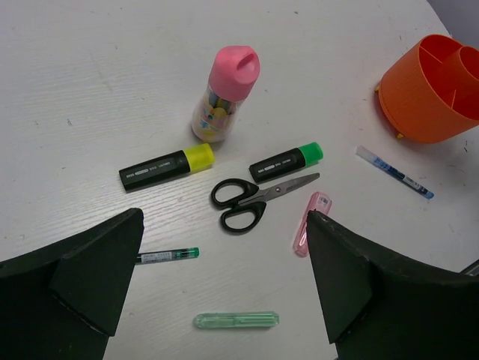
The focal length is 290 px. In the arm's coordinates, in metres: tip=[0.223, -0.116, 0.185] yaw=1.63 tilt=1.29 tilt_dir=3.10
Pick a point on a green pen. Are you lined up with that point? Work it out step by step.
Green pen: at (159, 256)
Where the gripper would land if lowered straight down: (174, 258)
Offset right in the image ≈ -0.016 m
Offset up in the image ≈ 0.001 m
Image right, in the arm's axes = (cos(yaw), sin(yaw)) = (cos(1.63), sin(1.63)) = (-0.059, 0.998)
Image up, in the arm's axes = (-sin(yaw), cos(yaw)) = (-0.998, -0.059)
Move = offset right × image right + offset up × image up = -0.016 × (-0.059, 0.998) + 0.001 × (-0.998, -0.059) = (0.000, -0.016) m
Target = tip + move = (0.223, -0.116) + (0.000, -0.016) = (0.223, -0.132) m
Length of the move = √(0.000² + (-0.016)²) = 0.016 m
Lined up (within 0.02 m)? 0.016 < 0.02, so yes
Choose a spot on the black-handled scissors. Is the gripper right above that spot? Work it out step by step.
Black-handled scissors: at (250, 202)
Where the gripper would land if lowered straight down: (174, 258)
Offset right in the image ≈ 0.084 m
Offset up in the image ≈ 0.070 m
Image right, in the arm's axes = (cos(yaw), sin(yaw)) = (cos(1.63), sin(1.63)) = (-0.059, 0.998)
Image up, in the arm's axes = (-sin(yaw), cos(yaw)) = (-0.998, -0.059)
Move = offset right × image right + offset up × image up = 0.084 × (-0.059, 0.998) + 0.070 × (-0.998, -0.059) = (-0.075, 0.080) m
Target = tip + move = (0.223, -0.116) + (-0.075, 0.080) = (0.148, -0.036) m
Length of the move = √((-0.075)² + 0.080²) = 0.110 m
Lined up (within 0.02 m)? 0.110 ≥ 0.02, so no
